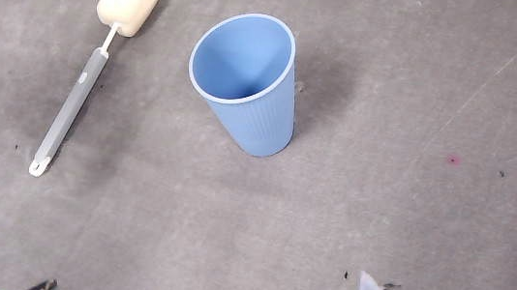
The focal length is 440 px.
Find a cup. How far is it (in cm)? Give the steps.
Location: (242, 72)
Opposite edges: (240, 146), (242, 14)
Apparent size = sqrt((242 - 240)^2 + (146 - 14)^2) = 132 px
Real size ≈ 10.9 cm
Distance from the camera = focal length * real size / apparent size = 440 * 10.9 / 132 = 36.3 cm
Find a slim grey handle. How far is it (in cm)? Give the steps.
Location: (96, 63)
Opposite edges: (32, 175), (102, 51)
Apparent size = sqrt((102 - 32)^2 + (175 - 51)^2) = 142 px
Real size ≈ 16.1 cm
Distance from the camera = focal length * real size / apparent size = 440 * 16.1 / 142 = 49.9 cm
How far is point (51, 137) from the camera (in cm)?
48.1
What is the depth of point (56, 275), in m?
0.422
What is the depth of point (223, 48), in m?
0.361
